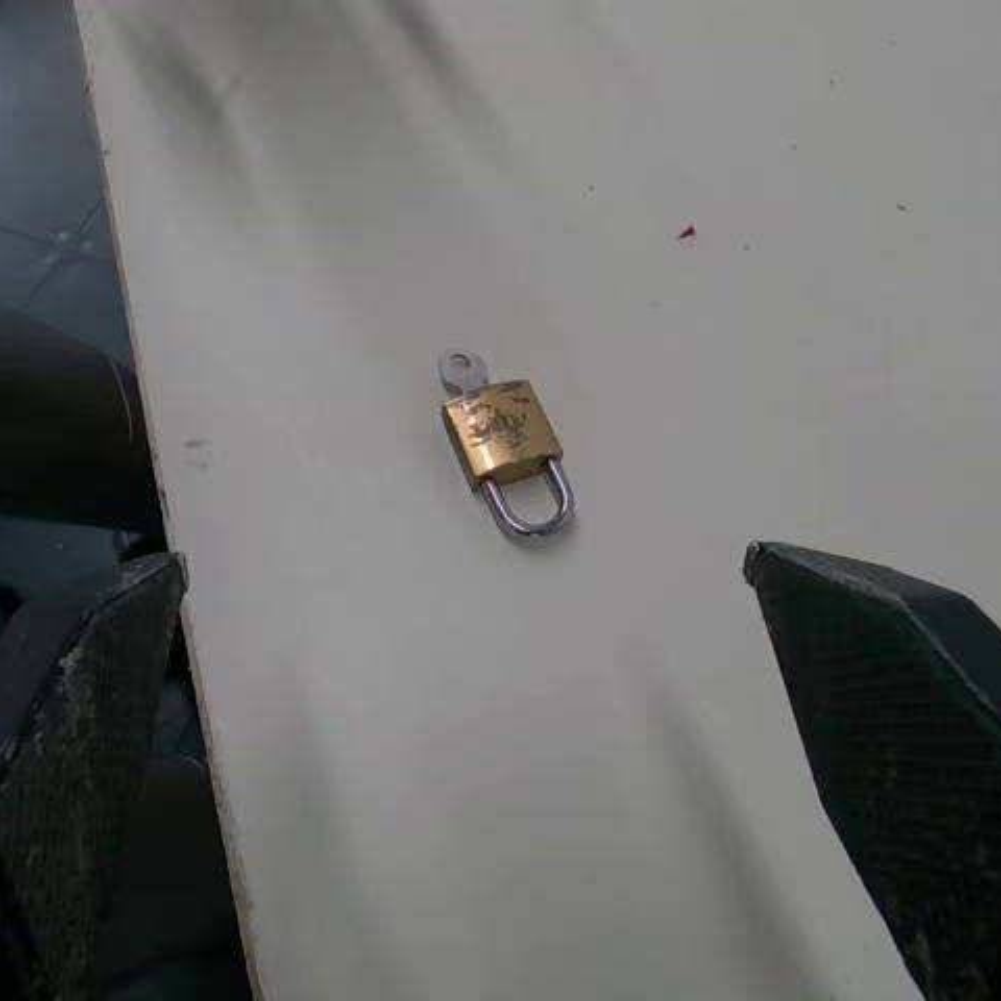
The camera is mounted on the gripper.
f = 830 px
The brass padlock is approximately 2.4 cm in width.
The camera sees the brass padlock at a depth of 20.2 cm.
